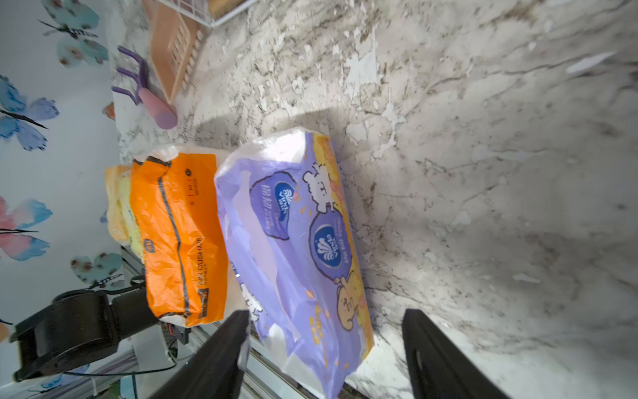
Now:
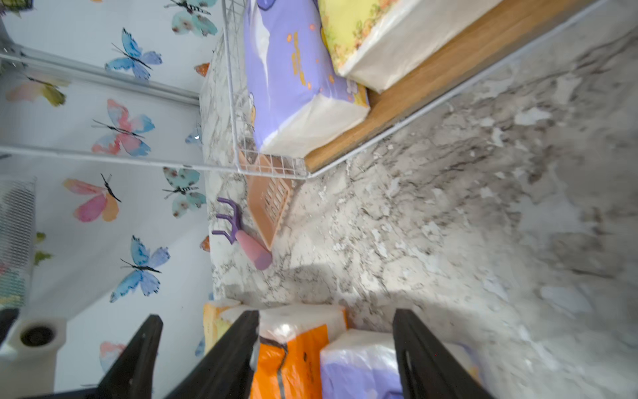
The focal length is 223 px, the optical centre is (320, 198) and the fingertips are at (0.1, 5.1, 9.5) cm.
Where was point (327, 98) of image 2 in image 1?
out of view
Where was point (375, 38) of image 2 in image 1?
out of view
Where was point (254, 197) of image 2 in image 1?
[159, 46]
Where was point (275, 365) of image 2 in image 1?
[158, 176]
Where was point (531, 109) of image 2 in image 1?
out of view
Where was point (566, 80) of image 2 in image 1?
out of view
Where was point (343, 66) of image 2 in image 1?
out of view
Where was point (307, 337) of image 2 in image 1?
[193, 159]
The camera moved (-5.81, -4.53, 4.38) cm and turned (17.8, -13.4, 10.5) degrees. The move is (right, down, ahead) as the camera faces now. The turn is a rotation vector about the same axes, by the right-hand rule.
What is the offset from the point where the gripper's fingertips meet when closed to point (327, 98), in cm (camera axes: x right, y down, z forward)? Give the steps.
In image 1: out of view, so can't triangulate
Estimated depth: about 13.6 cm
Right of the camera: about 0.4 cm
Down from the camera: about -5.7 cm
From the fingertips = (right, down, depth) - fingertips = (0.4, -5.7, 13.6) - (0.1, 5.1, 9.5) = (0.3, -10.8, 4.1) cm
Is that point where the fingertips would close? no
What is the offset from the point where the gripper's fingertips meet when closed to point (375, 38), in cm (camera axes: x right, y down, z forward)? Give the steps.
In image 1: out of view, so can't triangulate
Estimated depth: about 11.0 cm
Right of the camera: about 2.7 cm
Down from the camera: about -7.4 cm
From the fingertips = (right, down, depth) - fingertips = (2.7, -7.4, 11.0) - (0.1, 5.1, 9.5) = (2.6, -12.5, 1.5) cm
Is that point where the fingertips would close? no
